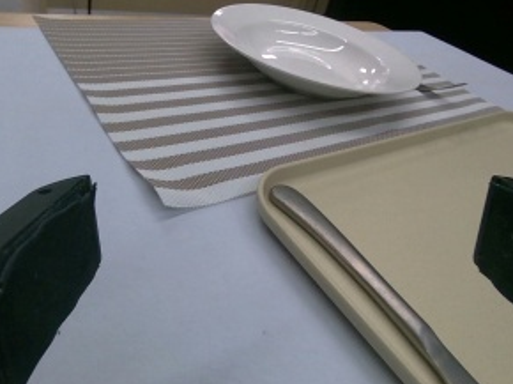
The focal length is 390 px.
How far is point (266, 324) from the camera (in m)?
0.166
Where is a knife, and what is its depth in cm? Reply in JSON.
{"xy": [296, 206], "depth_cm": 21.7}
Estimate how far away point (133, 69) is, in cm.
32.6
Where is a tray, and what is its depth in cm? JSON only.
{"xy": [398, 188], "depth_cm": 26.8}
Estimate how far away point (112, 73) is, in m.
0.313
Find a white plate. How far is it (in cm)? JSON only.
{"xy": [324, 59], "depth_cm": 42.8}
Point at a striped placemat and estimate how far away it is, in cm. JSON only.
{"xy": [202, 122], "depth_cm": 28.3}
